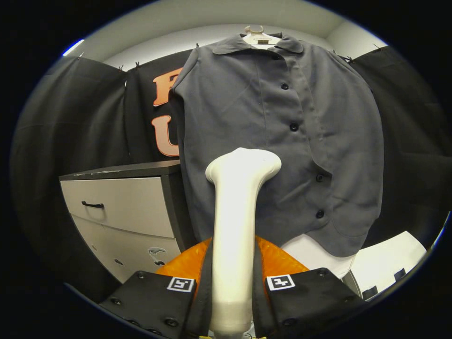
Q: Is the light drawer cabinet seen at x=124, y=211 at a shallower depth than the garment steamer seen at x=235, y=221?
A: No
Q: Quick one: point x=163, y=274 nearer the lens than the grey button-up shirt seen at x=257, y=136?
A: Yes
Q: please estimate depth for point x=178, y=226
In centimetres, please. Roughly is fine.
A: Depth: 28 centimetres.
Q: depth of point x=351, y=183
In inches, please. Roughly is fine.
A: Depth: 9 inches.
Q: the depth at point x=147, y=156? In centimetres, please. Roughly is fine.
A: Close to 105 centimetres.
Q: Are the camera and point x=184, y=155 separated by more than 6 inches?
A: Yes
